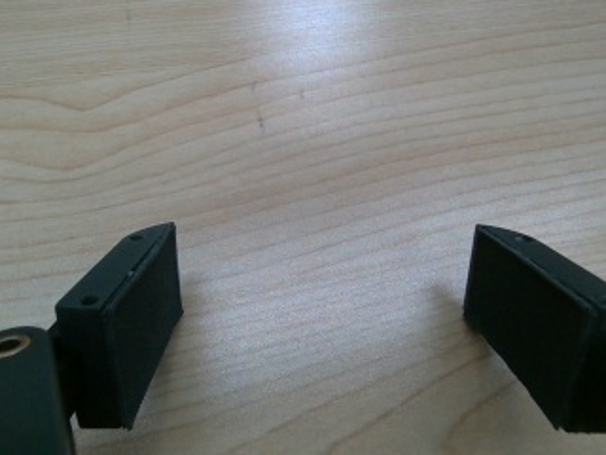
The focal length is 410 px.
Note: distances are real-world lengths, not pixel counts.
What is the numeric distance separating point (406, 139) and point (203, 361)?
91 mm

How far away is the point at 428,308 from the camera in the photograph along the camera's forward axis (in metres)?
0.107

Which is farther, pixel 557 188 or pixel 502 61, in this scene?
pixel 502 61

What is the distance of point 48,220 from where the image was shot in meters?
0.115

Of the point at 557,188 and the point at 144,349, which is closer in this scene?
the point at 144,349

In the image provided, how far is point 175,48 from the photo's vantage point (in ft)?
0.498

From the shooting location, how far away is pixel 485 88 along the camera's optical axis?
0.479 ft

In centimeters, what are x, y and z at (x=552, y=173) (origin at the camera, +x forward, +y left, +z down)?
(12.9, -7.7, -1.7)

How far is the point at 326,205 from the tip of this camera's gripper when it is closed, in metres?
0.016

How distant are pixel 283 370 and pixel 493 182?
0.084 metres

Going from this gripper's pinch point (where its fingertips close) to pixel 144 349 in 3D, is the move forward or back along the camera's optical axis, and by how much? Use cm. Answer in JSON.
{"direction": "back", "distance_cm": 4.1}

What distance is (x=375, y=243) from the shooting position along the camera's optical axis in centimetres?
11.5

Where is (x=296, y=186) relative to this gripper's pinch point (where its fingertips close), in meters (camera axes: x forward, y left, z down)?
(0.010, 0.007, -0.020)

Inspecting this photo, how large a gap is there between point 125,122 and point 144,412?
90 mm

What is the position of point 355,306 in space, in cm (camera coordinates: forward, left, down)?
(10.7, -1.3, 2.0)

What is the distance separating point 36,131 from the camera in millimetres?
131

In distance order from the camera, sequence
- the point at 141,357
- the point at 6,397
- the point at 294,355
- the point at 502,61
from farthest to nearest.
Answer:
the point at 502,61, the point at 294,355, the point at 141,357, the point at 6,397

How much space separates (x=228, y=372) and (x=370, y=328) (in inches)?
1.44

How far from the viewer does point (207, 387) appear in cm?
9.6

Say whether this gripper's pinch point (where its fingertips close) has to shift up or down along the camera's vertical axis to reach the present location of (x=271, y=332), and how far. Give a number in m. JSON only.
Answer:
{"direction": "down", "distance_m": 0.019}

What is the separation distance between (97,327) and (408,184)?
0.309ft

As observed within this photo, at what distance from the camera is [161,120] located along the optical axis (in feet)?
0.441

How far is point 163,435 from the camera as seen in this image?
91 millimetres

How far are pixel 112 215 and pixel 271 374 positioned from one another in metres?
0.064

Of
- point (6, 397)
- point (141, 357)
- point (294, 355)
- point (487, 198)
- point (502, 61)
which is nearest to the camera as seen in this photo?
point (6, 397)

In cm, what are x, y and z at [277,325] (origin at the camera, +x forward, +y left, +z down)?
(10.4, 0.7, 2.5)
